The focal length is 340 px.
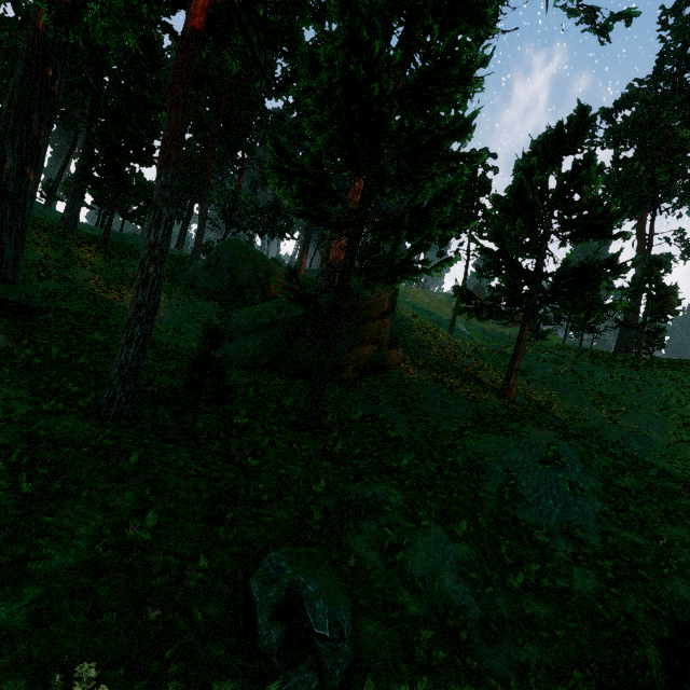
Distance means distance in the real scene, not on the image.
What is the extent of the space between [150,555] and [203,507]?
175 centimetres

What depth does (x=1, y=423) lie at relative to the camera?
7605mm

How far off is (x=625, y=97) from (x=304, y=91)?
131ft

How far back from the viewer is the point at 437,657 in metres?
6.26

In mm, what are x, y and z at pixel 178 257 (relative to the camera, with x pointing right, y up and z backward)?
(-16054, 8468, -33250)

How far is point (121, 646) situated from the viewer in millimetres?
4758

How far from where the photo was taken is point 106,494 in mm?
7078

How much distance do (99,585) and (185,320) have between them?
1712cm

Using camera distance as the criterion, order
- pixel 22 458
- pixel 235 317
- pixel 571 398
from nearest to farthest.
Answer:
pixel 22 458, pixel 235 317, pixel 571 398

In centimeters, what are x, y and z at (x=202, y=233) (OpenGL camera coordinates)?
(-1518, 1186, -3666)

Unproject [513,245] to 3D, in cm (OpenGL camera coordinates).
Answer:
(932, 551, -1906)

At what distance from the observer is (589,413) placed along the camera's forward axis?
73.9 ft

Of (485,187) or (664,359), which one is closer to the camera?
(664,359)

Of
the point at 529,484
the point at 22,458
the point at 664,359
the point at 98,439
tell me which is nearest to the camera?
the point at 22,458

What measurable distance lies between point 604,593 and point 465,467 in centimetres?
494

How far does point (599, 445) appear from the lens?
55.5ft

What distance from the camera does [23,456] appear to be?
708 centimetres

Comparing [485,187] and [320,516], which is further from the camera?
[485,187]

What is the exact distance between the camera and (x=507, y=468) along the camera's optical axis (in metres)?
13.2

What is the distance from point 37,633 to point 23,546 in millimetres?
1663

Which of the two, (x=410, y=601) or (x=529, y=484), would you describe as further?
(x=529, y=484)

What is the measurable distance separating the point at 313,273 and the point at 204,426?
4581 centimetres

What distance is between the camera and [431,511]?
10344mm
